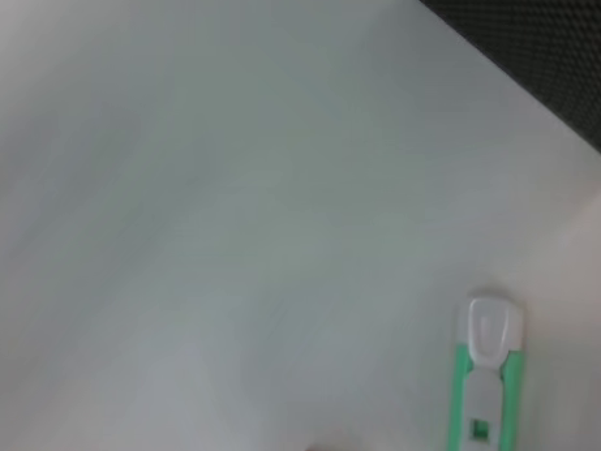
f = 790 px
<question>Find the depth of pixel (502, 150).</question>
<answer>20.1 cm</answer>
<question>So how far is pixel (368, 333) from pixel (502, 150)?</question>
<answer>5.7 cm</answer>
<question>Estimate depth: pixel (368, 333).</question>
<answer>20.5 cm</answer>
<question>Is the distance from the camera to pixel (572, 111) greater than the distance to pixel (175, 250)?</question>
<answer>no</answer>
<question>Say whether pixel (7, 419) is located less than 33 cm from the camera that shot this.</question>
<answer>yes</answer>
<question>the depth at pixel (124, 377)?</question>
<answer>22.0 cm</answer>
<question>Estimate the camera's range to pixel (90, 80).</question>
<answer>22.9 cm</answer>
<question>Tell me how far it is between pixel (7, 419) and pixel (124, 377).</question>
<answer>3.8 cm</answer>
